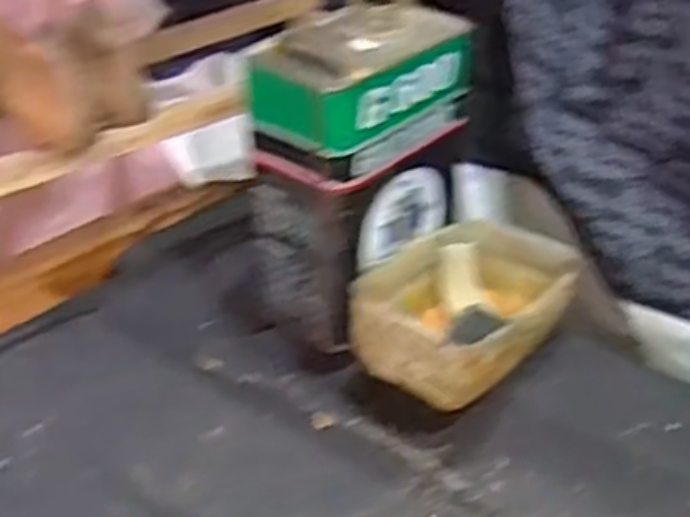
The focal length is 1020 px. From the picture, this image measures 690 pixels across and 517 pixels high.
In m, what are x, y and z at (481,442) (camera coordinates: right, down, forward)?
(0.103, 0.139, 0.772)

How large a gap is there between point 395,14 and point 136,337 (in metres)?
0.348

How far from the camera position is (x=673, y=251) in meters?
0.953

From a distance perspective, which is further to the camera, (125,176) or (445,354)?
(125,176)

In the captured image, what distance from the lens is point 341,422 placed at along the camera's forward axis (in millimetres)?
810

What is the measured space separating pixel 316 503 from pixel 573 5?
53.9 centimetres

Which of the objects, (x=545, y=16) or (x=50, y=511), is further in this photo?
(x=545, y=16)

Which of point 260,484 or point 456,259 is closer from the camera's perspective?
point 260,484

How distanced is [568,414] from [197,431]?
0.288 meters

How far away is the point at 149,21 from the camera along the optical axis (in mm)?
1264

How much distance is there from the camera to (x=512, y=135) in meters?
1.031

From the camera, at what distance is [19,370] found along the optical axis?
807 mm

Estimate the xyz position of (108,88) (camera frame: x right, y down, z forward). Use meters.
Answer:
(-0.183, -0.132, 0.787)

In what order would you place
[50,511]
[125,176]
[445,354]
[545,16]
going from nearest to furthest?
[50,511] < [445,354] < [545,16] < [125,176]

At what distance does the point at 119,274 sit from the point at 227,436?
26.0 cm

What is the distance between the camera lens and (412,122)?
0.789 metres

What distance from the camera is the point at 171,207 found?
105.4cm

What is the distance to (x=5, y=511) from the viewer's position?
66.7 centimetres

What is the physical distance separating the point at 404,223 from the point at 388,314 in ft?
0.337

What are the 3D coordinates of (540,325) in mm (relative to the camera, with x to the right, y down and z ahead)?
(151, 52, 790)

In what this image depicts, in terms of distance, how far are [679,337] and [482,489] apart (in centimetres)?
31.0

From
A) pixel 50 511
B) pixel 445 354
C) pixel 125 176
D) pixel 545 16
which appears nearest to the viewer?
pixel 50 511

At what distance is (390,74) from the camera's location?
75.5 centimetres
